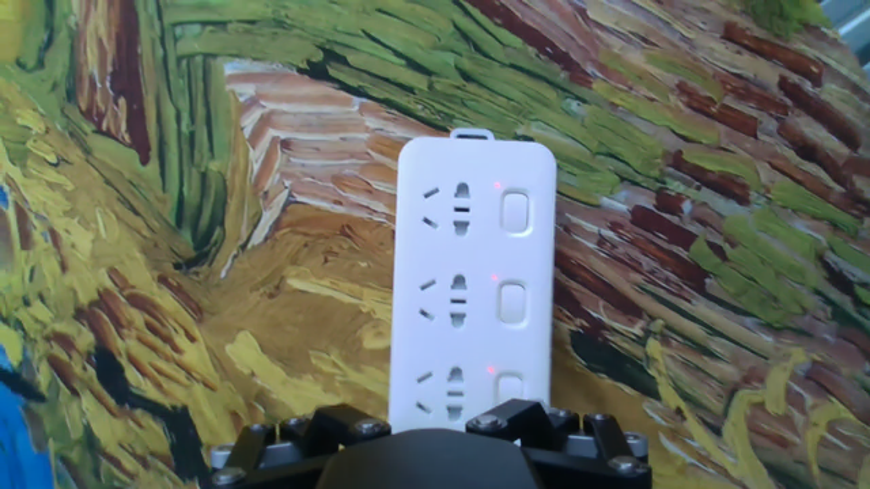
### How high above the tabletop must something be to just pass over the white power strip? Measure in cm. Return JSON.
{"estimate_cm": 2.9}

